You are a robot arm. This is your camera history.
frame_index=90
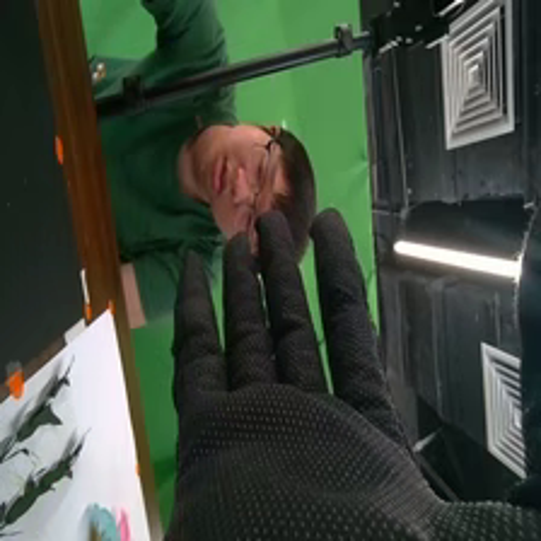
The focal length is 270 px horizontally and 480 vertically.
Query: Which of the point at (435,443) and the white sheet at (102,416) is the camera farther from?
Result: point at (435,443)
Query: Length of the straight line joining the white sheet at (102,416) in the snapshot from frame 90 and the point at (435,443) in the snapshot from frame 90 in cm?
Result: 409.3
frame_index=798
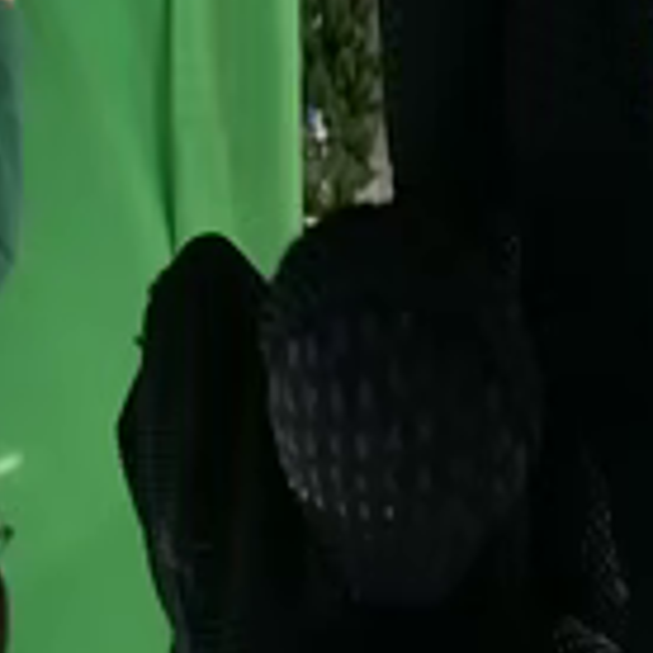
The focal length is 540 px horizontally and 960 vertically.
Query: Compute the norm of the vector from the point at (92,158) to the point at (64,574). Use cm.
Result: 49.0
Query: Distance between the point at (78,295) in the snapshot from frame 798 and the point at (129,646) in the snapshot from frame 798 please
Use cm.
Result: 48.6
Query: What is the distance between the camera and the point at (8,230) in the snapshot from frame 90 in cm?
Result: 23.7
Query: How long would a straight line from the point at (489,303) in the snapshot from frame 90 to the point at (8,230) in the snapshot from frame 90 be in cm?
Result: 304.3
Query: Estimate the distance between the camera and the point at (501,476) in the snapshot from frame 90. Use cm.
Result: 274.3
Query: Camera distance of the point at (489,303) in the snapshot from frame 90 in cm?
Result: 239.1
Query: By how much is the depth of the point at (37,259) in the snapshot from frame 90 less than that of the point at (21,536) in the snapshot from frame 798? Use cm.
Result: 86.5
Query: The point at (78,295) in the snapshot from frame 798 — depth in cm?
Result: 114.8
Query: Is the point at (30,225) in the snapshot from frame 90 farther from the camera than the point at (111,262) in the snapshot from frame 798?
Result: No
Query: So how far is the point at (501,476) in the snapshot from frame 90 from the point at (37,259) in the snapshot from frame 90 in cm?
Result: 374.5
